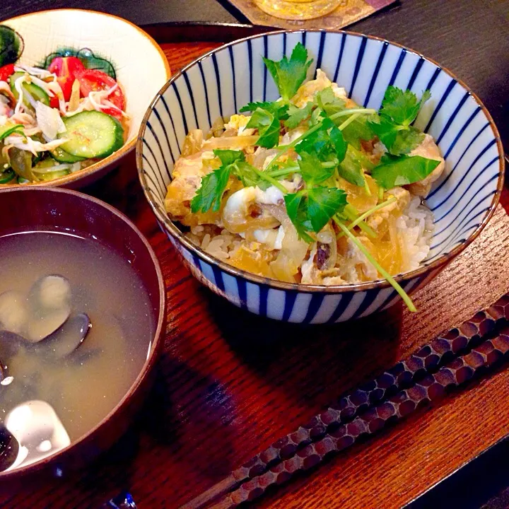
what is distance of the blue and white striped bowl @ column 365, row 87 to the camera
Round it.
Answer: 32cm
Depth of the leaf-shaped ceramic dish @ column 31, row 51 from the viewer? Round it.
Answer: 40cm
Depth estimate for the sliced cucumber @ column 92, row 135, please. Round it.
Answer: 36cm
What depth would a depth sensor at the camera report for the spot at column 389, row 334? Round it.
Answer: 30cm
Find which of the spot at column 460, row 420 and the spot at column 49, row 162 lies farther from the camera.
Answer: the spot at column 49, row 162
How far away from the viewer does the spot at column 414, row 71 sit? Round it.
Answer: 31cm
